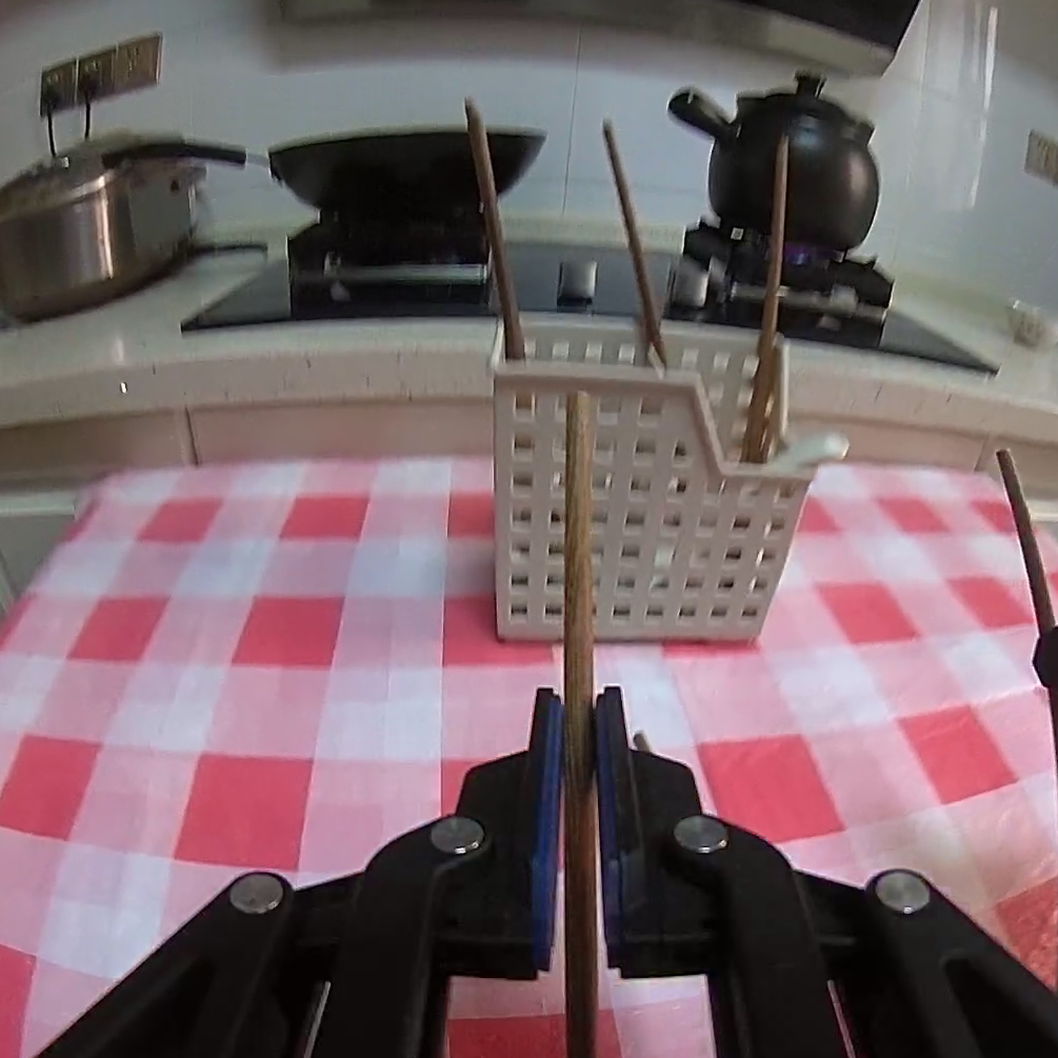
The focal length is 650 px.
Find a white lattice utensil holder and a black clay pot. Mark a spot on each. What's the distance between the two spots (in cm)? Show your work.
White lattice utensil holder: at (690, 530), depth ≈ 29.4 cm
Black clay pot: at (831, 164), depth ≈ 58.0 cm
Gap in the image plane ≈ 46.8 cm
Depth gap = 58.0 - 29.4 = 28.6 cm
Distance = √(gap in the image plane² + depth gap²) = √(46.8² + 28.6²) = 54.8 cm
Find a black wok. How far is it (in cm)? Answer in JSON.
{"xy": [415, 174], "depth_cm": 53.1}
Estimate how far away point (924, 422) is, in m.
0.509
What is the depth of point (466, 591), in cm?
36.3
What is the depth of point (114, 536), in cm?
37.5
